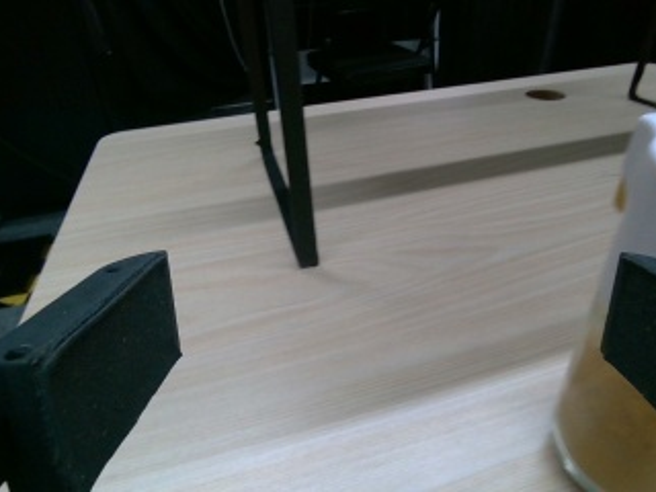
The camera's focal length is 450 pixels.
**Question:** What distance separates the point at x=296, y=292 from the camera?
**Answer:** 10.4 in

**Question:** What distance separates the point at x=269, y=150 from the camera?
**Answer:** 17.1 in

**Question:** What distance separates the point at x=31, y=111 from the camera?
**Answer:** 54.7 in

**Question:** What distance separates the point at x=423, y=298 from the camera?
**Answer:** 9.9 in

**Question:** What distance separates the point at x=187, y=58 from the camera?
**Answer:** 79.3 in

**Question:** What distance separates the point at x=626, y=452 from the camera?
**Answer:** 5.1 in

